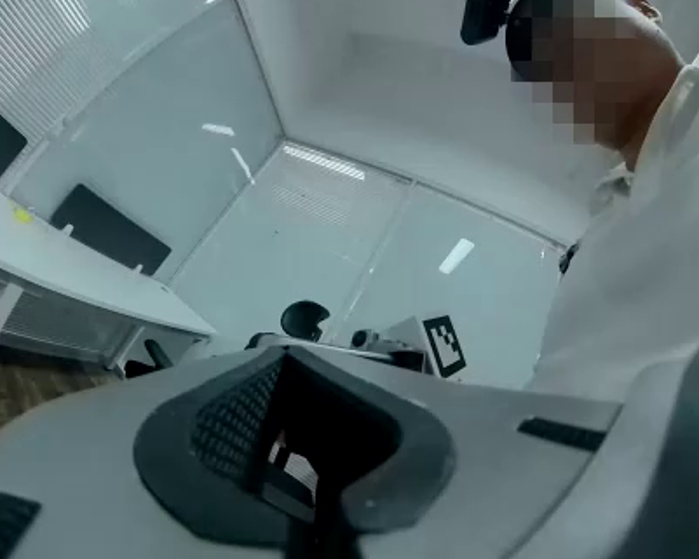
Prompt: How far back from the lens is the surface at (283, 148)?
Options: 2.0 m | 5.1 m | 3.2 m
Response: 2.0 m

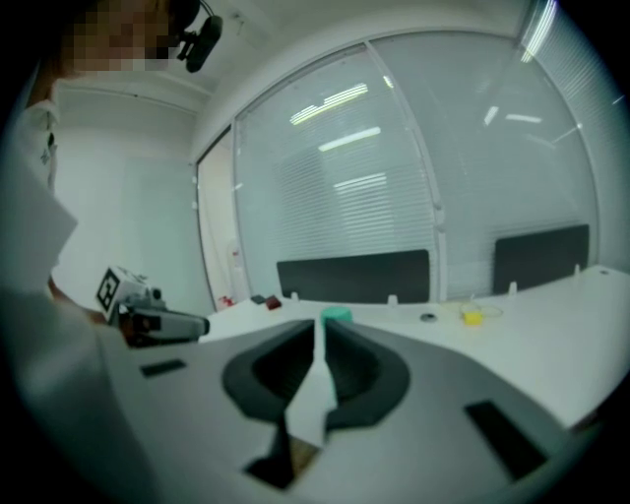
Prompt: How far back from the lens is the surface at (326, 378)? [m]
Response: 0.3 m.

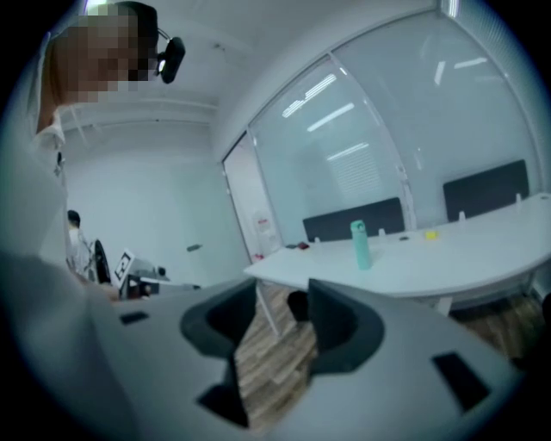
Prompt: How far back from the lens is the surface at (250, 178)?
Options: 1.3 m | 2.5 m | 4.6 m | 8.7 m
Response: 2.5 m

